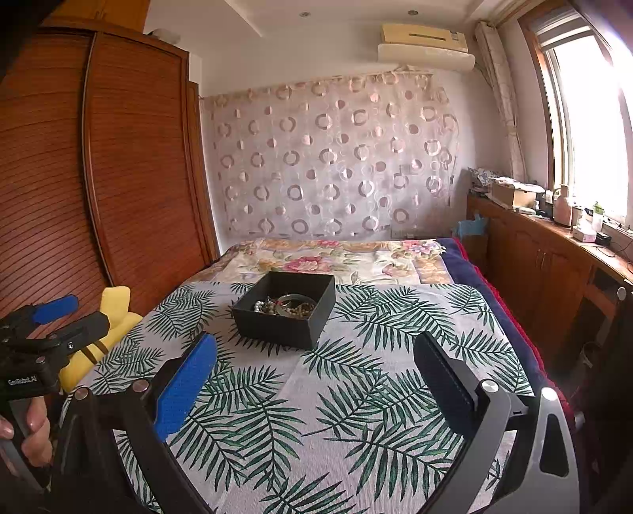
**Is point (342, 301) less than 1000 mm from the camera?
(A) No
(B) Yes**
B

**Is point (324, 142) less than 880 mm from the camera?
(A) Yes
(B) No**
B

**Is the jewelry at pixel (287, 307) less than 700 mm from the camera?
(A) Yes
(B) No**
A

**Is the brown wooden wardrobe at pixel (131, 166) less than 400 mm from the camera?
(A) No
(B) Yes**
A

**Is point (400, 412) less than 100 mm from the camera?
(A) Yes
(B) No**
B

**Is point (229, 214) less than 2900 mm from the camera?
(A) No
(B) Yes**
B

